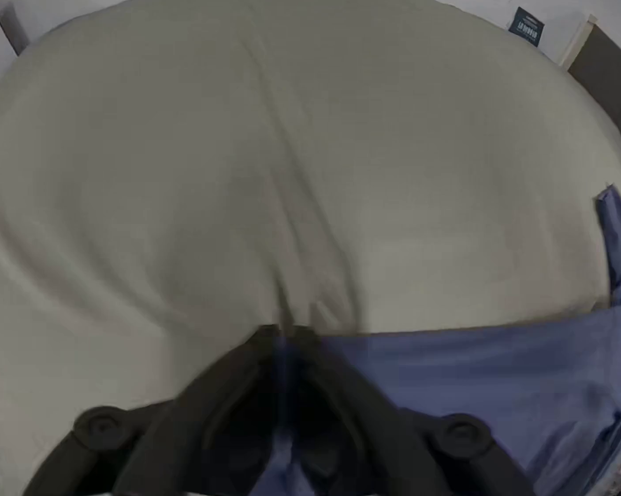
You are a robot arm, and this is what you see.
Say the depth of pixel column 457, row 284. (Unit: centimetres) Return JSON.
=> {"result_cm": 13.2}
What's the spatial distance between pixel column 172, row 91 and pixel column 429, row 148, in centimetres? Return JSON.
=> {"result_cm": 20.7}
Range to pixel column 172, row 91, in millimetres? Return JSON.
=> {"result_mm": 156}
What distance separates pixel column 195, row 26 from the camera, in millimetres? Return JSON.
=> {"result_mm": 205}
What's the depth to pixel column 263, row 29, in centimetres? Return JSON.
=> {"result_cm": 20.4}
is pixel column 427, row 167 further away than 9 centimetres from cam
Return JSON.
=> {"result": true}
